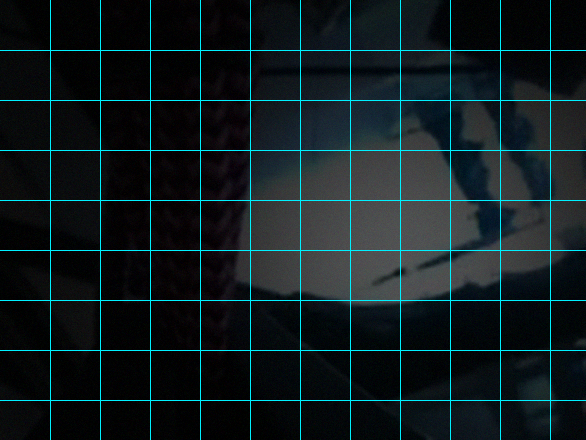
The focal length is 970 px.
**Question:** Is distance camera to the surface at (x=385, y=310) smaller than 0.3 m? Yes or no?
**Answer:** no

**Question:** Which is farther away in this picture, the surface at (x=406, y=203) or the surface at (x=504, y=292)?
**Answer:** the surface at (x=406, y=203)

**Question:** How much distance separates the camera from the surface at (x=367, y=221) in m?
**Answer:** 4.497 m

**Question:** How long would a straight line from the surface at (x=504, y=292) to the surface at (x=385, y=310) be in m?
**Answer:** 0.066 m

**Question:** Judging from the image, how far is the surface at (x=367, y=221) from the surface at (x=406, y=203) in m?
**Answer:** 0.193 m

